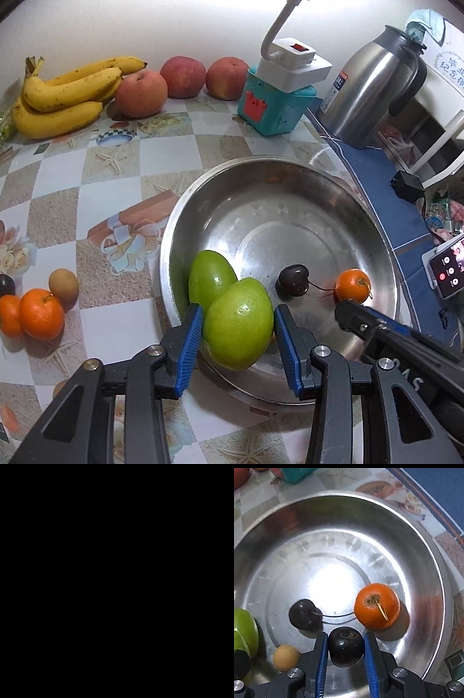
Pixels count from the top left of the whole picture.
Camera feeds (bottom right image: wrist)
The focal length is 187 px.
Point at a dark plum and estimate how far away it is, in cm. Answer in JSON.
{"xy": [346, 650], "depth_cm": 11.2}
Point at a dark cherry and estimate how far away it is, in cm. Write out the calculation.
Position in the image: (303, 615)
Edges: (288, 615), (323, 615)
Size in pixels = 323 - 288 = 35 px
Physical size: about 3.1 cm
Depth = focal length * physical size / size in pixels = 187 * 3.1 / 35 = 16.6 cm
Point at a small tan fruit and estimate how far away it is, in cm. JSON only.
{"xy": [285, 657], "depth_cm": 14.6}
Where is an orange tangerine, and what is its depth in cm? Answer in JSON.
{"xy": [376, 605], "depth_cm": 13.4}
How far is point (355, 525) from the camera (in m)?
0.188
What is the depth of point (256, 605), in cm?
19.2
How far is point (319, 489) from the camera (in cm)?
23.1
